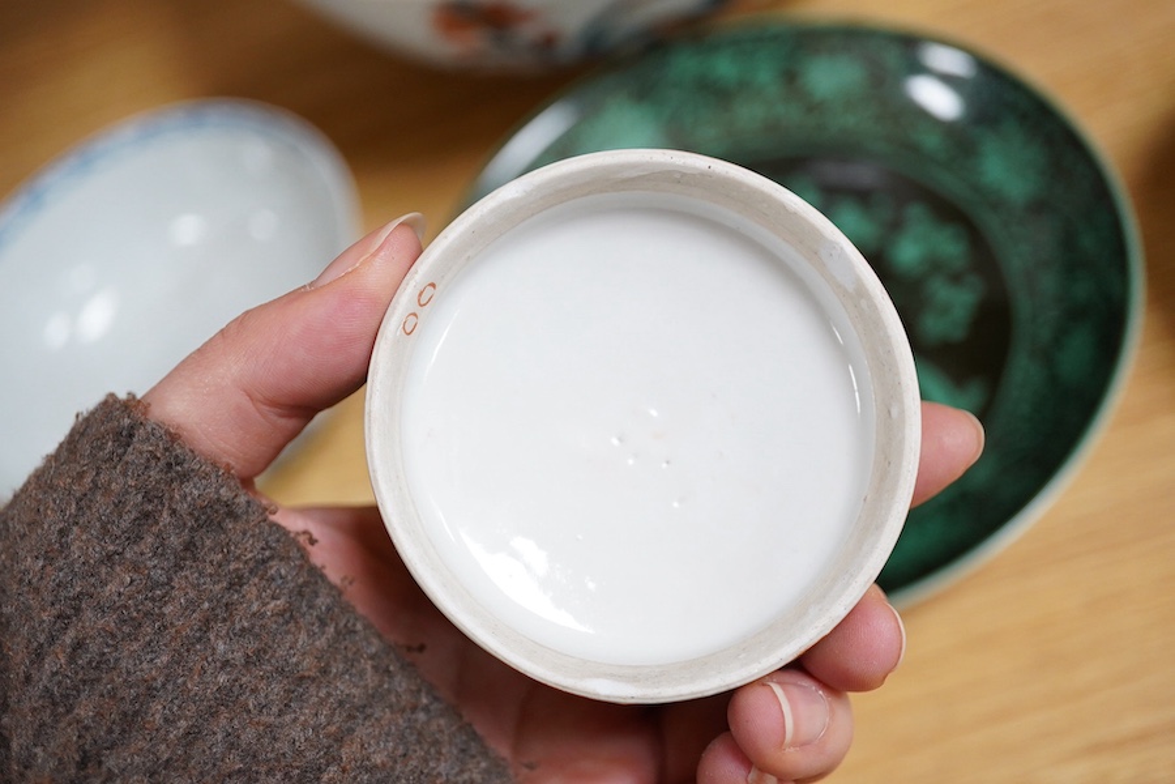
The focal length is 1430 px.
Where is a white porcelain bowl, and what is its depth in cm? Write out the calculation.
Position in the image: (641, 425)
Edge pixels: (410, 272), (876, 574)
Apparent size = √((876 - 410)² + (574 - 272)²) = 555 px
Real size ≈ 8.5 cm
Distance = focal length × real size / apparent size = 1430 × 8.5 / 555 = 21.9 cm
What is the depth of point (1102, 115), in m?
0.291
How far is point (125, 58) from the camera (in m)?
0.340
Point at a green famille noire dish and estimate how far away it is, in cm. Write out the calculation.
Position in the image: (924, 228)
Edge pixels: (700, 34), (1107, 405)
Apparent size = √((1107 - 700)² + (405 - 34)²) = 551 px
Real size ≈ 10.8 cm
Distance = focal length × real size / apparent size = 1430 × 10.8 / 551 = 28.0 cm
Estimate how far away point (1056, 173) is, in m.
0.272
